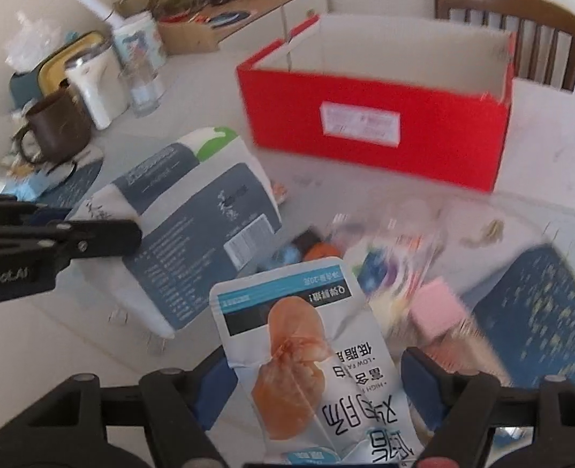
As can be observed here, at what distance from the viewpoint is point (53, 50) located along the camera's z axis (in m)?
0.61

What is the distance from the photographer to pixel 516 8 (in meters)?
0.86

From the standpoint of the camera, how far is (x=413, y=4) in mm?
1069

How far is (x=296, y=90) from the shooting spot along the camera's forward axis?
1.266 ft

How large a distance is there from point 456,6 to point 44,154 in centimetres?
109.7

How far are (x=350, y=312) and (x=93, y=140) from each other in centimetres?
61.9

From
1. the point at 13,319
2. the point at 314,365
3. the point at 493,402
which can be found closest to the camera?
the point at 493,402

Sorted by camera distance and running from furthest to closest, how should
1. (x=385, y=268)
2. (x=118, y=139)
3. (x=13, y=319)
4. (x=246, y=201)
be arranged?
(x=118, y=139) → (x=13, y=319) → (x=385, y=268) → (x=246, y=201)

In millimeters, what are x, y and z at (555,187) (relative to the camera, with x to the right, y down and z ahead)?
(284, -54, 355)

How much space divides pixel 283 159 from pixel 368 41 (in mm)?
229

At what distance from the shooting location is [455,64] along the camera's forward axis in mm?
472

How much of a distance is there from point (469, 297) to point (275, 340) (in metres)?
0.22

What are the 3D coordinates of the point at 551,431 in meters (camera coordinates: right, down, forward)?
(0.048, 0.036, 0.055)

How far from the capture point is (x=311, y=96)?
1.261 ft

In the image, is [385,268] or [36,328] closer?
[385,268]

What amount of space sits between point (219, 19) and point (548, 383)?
3.364 ft

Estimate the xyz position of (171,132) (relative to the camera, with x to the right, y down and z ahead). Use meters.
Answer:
(-0.175, -0.152, 0.567)

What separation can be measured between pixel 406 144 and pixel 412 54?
21.2 cm

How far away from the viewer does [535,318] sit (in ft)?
0.87

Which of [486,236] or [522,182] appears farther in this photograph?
[522,182]

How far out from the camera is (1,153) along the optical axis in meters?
0.69

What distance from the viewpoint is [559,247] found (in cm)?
30.4
